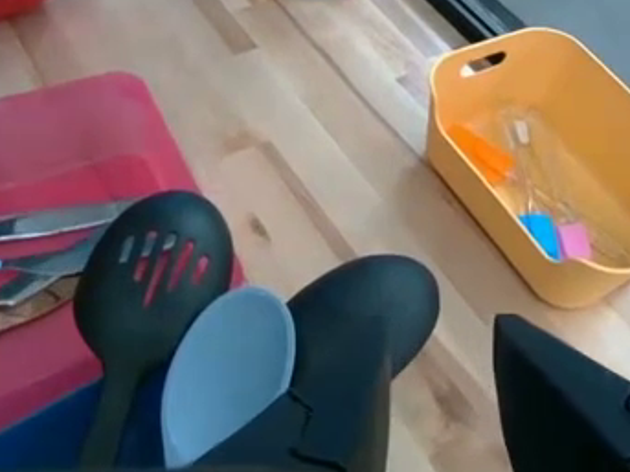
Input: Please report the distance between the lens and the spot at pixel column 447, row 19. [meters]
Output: 0.571
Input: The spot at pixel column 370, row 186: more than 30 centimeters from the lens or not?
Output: Yes
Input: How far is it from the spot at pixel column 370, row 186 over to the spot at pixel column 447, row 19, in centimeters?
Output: 22.5
